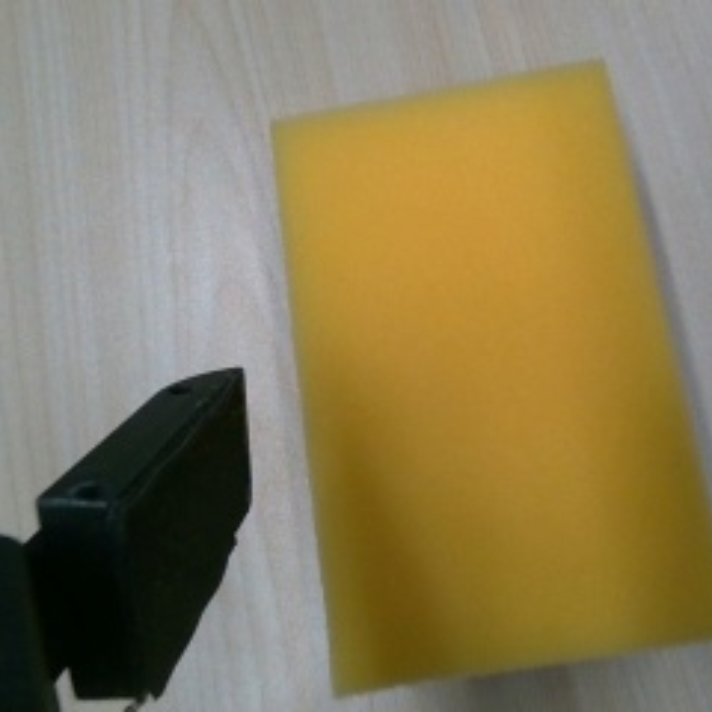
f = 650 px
<question>Give me the width of the sponge, please. No need to be exact.</question>
<answer>66 millimeters</answer>
<question>how long the sponge in real life
No need to be exact.</question>
<answer>104 millimeters</answer>
<question>distance from camera to the sponge? No need to be exact.</question>
<answer>109 millimeters</answer>
